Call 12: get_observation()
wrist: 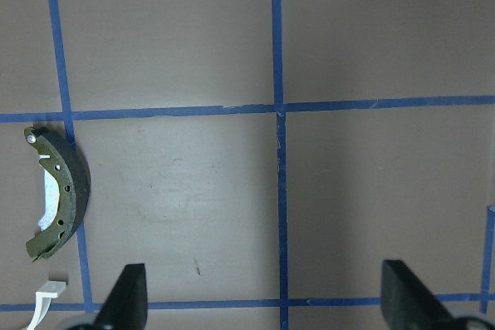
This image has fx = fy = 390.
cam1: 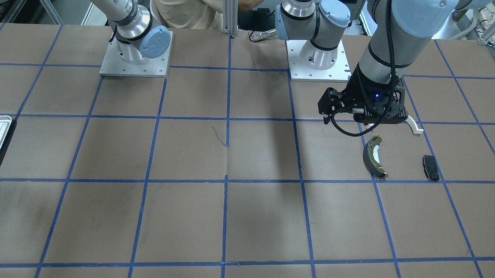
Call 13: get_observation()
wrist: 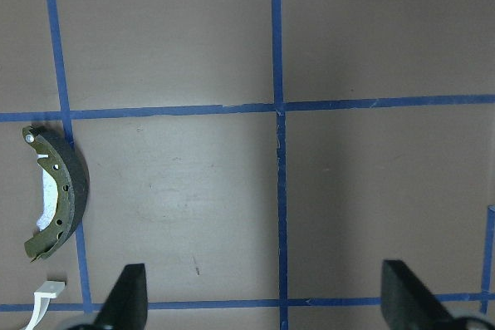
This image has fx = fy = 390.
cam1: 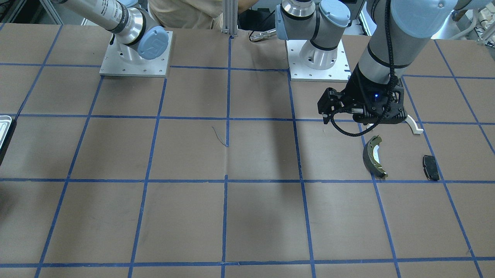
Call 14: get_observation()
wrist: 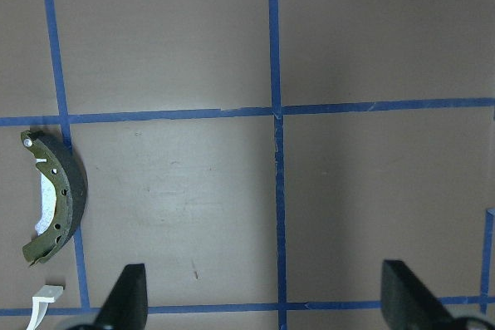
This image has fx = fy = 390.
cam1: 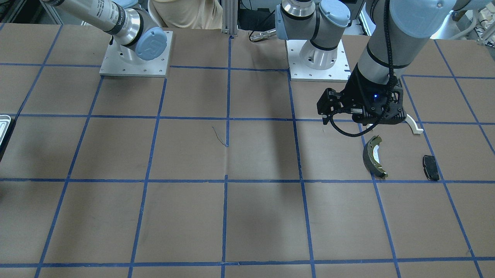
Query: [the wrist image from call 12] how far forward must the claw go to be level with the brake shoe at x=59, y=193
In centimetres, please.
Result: Roughly 26.6 centimetres ahead of the tips.
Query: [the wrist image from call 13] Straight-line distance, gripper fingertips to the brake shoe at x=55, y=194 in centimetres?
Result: About 34.7 centimetres from the brake shoe at x=55, y=194.
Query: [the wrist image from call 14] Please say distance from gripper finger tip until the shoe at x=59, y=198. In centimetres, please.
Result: Estimated at 33.6 centimetres.
